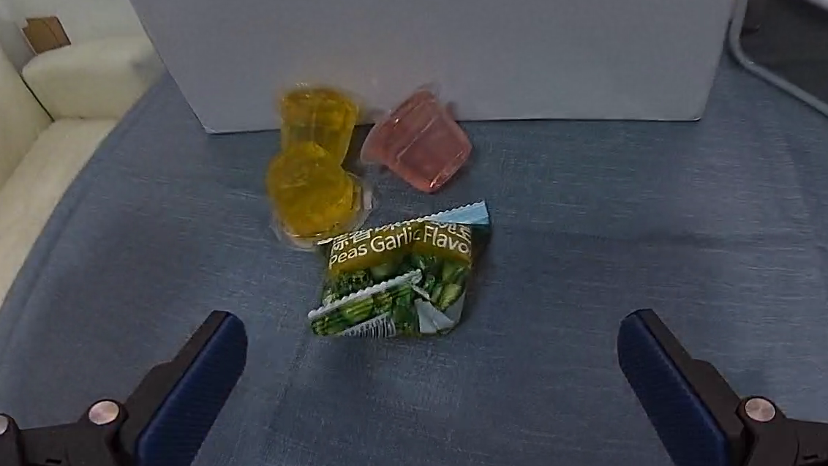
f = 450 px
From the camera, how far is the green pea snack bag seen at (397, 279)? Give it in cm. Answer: 14.0
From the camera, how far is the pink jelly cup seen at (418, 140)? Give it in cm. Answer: 18.2
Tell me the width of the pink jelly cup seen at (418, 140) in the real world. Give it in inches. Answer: 1.5
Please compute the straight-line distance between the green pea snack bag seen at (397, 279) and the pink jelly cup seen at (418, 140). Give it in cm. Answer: 6.4
